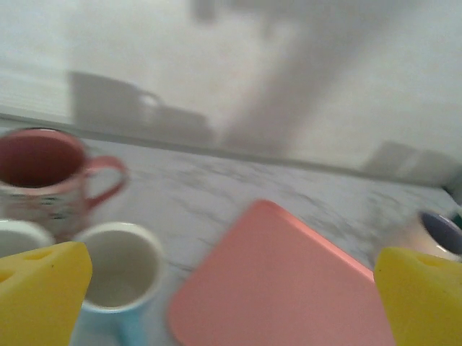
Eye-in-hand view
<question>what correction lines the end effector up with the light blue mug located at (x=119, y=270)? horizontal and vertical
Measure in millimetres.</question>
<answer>123 millimeters left and 170 millimeters down, then it's aligned.</answer>
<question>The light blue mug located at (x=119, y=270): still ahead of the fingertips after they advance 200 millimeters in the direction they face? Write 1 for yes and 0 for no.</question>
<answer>0</answer>
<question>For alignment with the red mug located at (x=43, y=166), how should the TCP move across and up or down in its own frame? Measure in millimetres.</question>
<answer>The alignment correction needed for the red mug located at (x=43, y=166) in the end effector's frame is 204 millimeters left and 71 millimeters down.</answer>
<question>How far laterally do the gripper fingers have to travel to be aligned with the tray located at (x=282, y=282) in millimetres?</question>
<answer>I'd say 70 millimeters right.</answer>
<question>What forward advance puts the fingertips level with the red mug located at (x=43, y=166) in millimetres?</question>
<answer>Approx. 192 millimeters.</answer>
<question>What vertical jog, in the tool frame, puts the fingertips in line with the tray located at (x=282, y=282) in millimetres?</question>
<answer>Moving 261 millimeters down aligns it.</answer>
